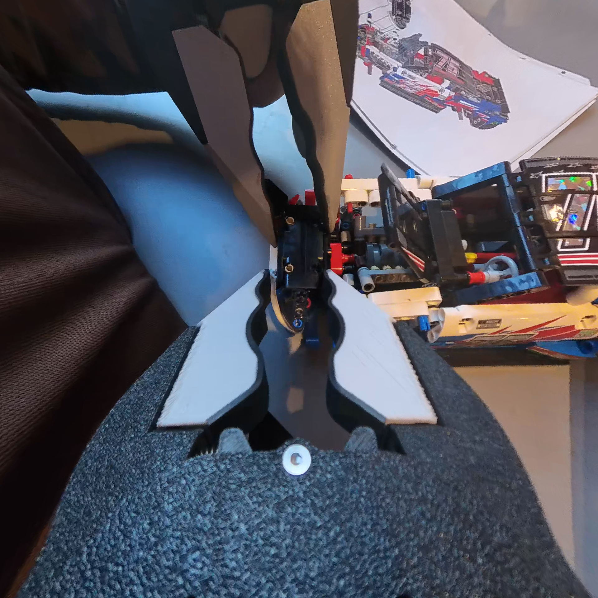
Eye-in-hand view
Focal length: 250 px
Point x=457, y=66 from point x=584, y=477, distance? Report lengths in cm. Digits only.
35.8
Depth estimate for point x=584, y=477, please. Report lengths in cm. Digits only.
15.0
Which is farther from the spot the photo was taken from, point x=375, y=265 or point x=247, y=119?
point x=375, y=265
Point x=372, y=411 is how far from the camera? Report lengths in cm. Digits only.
6.5
